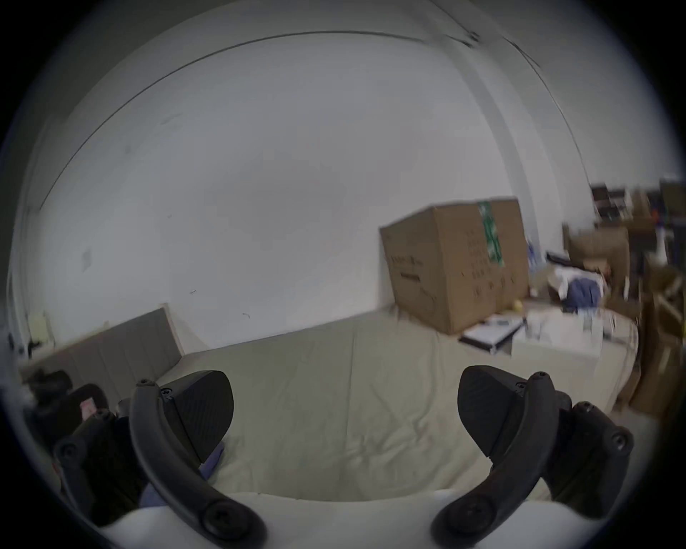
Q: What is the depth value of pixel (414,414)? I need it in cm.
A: 36.3 centimeters.
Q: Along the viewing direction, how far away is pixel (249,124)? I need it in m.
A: 1.030 meters.
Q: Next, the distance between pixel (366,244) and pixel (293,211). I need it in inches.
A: 18.7 inches.
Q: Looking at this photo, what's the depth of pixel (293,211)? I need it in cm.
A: 113.4 centimeters.
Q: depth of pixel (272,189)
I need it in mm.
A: 1101 millimeters.
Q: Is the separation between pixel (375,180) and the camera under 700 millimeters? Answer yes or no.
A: No.
